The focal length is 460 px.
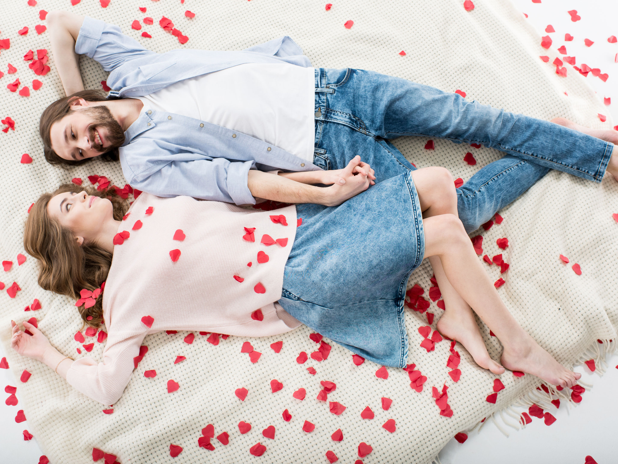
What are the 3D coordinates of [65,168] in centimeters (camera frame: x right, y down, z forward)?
(-101, -27, 191)

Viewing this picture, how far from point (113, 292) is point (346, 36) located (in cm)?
147

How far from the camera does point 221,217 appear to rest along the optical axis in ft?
5.48

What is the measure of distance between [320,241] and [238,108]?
604 mm

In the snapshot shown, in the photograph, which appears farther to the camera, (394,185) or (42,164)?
(42,164)

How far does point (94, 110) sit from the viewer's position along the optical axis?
174 cm

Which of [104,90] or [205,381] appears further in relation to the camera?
[104,90]

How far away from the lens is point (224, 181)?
1.71 metres

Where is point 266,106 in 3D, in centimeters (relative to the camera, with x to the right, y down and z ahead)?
(-16, -48, 177)

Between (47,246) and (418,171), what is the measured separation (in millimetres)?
1379

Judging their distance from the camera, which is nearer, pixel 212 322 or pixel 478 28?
pixel 212 322

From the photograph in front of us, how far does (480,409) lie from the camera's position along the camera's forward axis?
164cm

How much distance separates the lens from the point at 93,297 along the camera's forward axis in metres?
1.71

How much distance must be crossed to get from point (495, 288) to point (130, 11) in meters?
1.94

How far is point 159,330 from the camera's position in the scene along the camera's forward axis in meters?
1.71

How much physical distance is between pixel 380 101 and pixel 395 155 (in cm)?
22

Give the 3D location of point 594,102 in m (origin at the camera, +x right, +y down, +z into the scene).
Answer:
(1.28, -0.58, 2.06)

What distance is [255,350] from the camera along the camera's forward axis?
172 centimetres

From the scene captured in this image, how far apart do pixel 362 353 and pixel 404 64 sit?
4.16ft

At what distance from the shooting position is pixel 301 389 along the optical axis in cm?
164

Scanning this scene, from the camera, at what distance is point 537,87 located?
6.56ft
